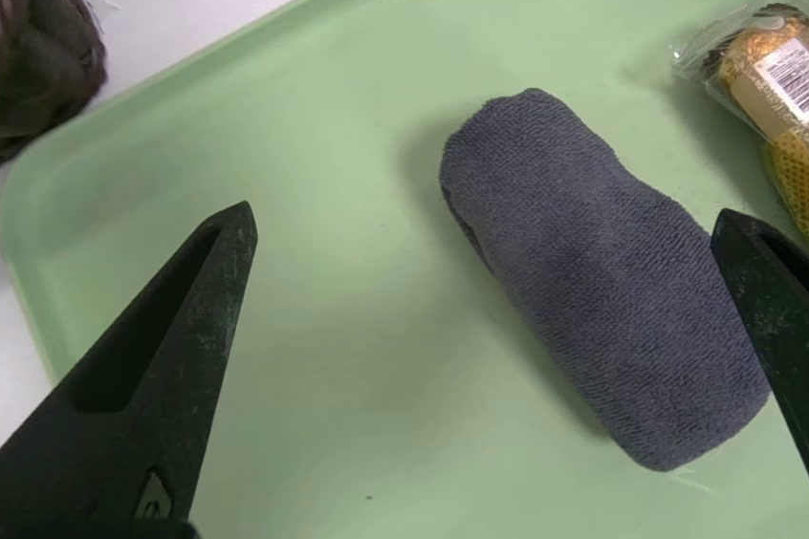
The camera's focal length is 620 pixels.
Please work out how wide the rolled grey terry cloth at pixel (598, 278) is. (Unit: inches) 2.3 inches
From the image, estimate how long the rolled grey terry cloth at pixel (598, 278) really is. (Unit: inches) 4.7 inches
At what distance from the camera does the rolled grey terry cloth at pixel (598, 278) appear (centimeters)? 17.7 centimeters
